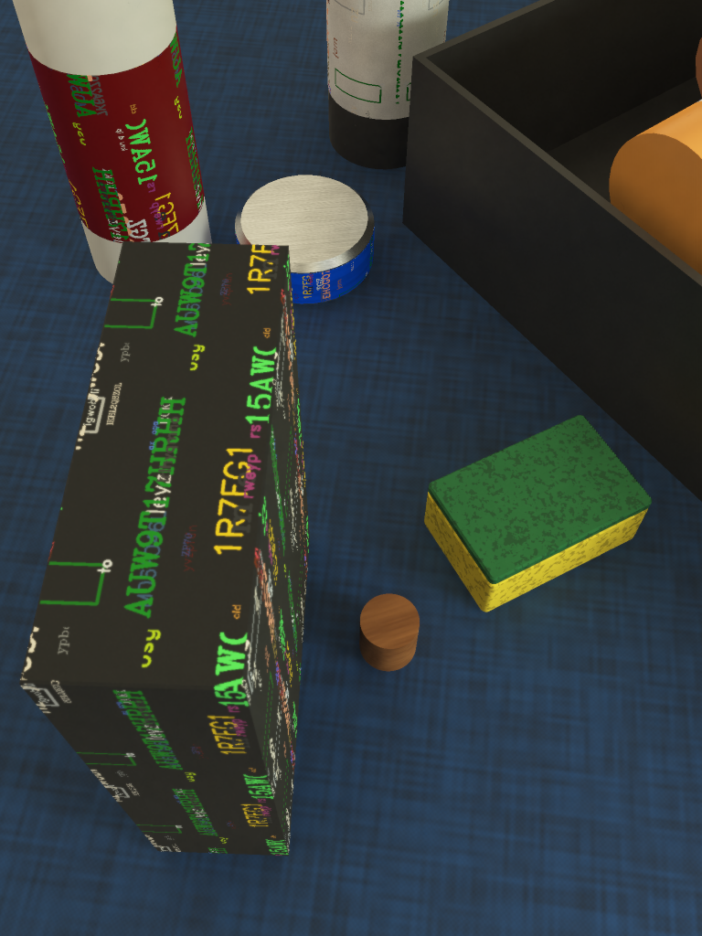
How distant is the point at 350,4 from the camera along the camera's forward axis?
1.822 ft

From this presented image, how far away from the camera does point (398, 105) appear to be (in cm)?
60.5

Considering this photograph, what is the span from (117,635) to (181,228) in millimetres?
367

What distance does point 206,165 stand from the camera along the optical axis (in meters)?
0.649

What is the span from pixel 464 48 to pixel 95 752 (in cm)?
43.0

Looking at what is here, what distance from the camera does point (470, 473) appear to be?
467mm

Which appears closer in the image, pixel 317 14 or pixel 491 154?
pixel 491 154

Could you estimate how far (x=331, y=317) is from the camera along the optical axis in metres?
0.573

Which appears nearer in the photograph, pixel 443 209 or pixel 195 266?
pixel 195 266

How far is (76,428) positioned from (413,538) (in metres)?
0.199

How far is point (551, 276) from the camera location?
0.513m

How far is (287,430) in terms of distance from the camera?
334mm

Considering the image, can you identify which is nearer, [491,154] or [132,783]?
[132,783]

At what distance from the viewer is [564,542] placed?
44.5 cm

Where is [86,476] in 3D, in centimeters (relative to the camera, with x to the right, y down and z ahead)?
(-7.5, 0.2, 26.6)

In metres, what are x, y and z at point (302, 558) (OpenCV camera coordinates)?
(-0.023, 0.042, 0.434)

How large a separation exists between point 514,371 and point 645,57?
26.5 centimetres
